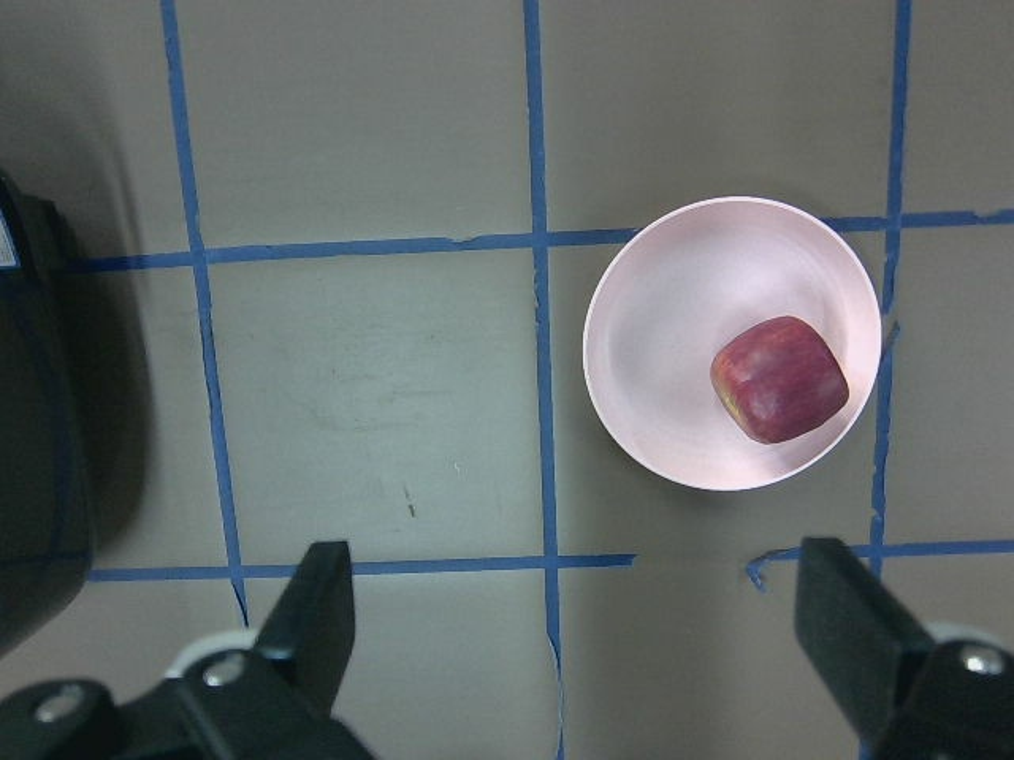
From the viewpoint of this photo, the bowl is 19.4 in away.
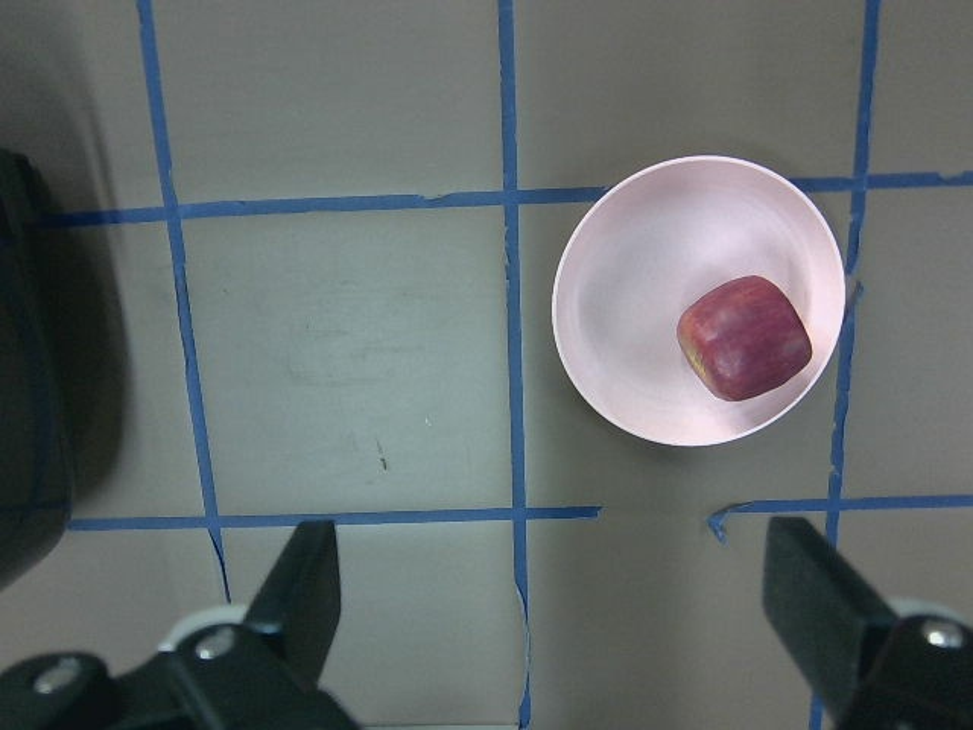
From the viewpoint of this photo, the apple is 16.8 in away.
